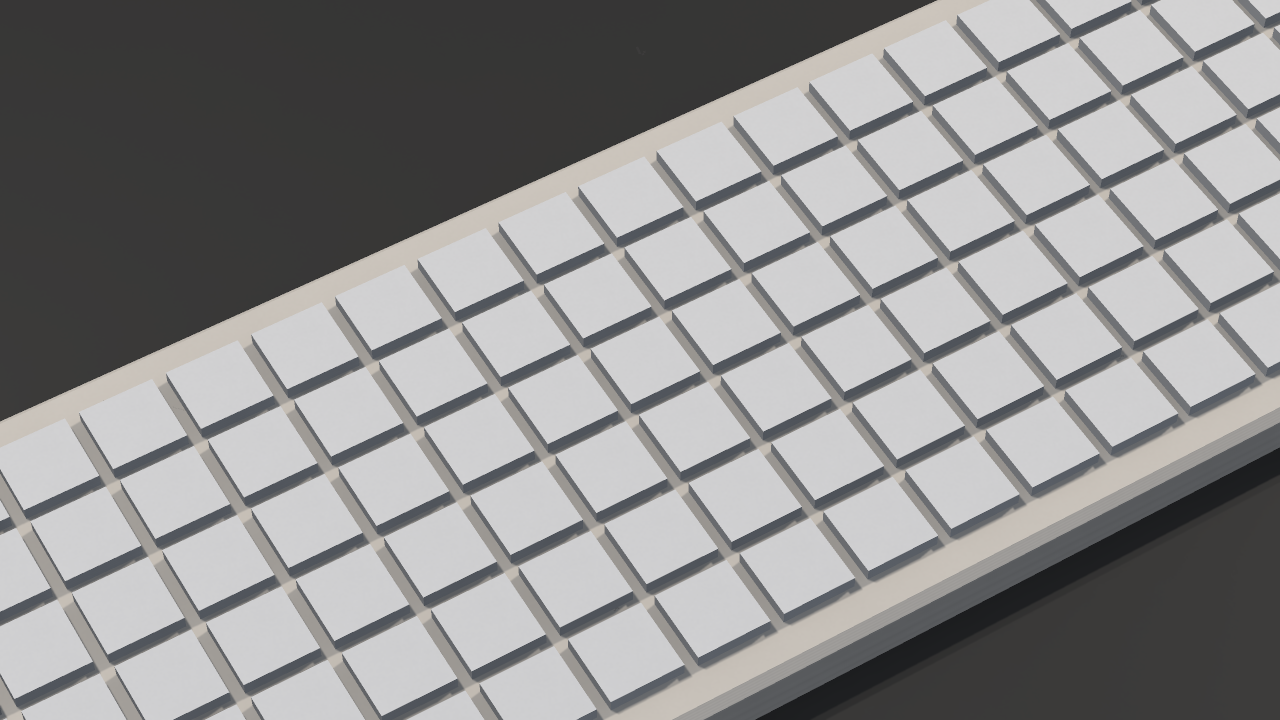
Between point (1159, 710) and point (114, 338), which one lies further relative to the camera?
point (114, 338)

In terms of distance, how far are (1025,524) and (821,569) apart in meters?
0.042

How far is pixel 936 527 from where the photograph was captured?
638mm

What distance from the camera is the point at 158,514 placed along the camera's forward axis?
636 mm

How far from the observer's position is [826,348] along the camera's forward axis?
0.660m

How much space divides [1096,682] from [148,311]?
211 millimetres

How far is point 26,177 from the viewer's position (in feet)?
2.326

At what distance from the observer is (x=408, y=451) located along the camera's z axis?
0.645 meters

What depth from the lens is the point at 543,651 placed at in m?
0.617

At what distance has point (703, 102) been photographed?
28.42 inches

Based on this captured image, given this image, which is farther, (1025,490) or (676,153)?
(676,153)

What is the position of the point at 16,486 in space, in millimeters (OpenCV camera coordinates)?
(-121, 25, 640)

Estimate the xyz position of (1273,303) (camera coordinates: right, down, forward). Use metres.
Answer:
(0.128, -0.011, 0.667)

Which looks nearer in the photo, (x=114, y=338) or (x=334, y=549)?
(x=334, y=549)

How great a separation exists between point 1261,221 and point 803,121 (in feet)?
0.321

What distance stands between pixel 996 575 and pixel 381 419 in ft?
0.408

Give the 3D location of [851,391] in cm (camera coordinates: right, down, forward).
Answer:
(4.2, 0.6, 65.5)

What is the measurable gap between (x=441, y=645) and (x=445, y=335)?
0.071 metres

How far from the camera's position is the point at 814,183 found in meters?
0.686

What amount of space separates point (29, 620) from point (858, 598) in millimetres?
157

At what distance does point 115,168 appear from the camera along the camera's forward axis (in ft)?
2.331
